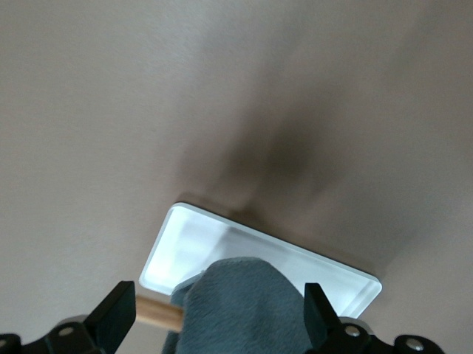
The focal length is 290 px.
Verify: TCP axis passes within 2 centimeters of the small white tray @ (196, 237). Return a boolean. False
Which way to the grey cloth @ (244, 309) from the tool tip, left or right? Aligning the TCP with the grey cloth @ (244, 309) requires a shift to the right.
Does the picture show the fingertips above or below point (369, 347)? In the picture, the fingertips are above point (369, 347).
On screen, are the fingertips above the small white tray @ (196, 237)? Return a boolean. False.
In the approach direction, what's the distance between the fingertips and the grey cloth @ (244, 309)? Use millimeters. Moving straight along its axis, the tool tip reaches the level of the grey cloth @ (244, 309) after 23 millimeters.
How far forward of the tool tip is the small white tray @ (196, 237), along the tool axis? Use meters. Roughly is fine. Projected onto the approach axis, the distance from the fingertips to the small white tray @ (196, 237) comes to 0.12 meters.
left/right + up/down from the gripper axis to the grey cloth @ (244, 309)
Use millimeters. In the tool frame, pointing the fingers straight at the grey cloth @ (244, 309) calls for a shift of 14 millimeters right and 26 millimeters down.
